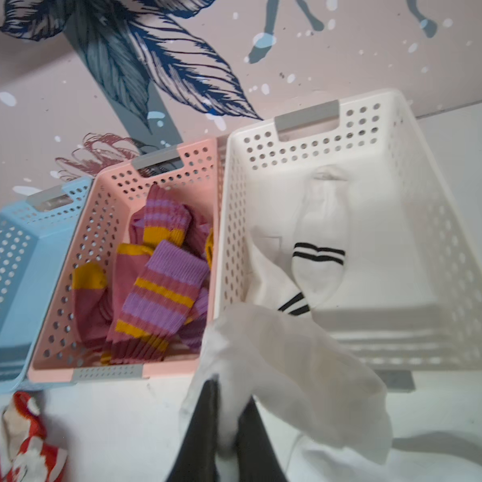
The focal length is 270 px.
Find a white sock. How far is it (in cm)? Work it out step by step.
Pixel: (323, 216)
Edges: (295, 232), (346, 239)
Size in pixels = sqrt((346 - 295)**2 + (239 - 232)**2) = 51 px
Actual size ~ 5.9 cm
Depth = focal length * actual size / size in pixels = 270 * 5.9 / 51 = 31.2 cm
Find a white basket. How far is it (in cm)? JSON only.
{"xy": [414, 310], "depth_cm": 26.5}
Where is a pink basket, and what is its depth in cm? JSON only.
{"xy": [101, 219], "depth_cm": 42.6}
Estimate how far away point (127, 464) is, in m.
0.28
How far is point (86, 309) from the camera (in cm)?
35.1
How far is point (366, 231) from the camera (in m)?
0.32
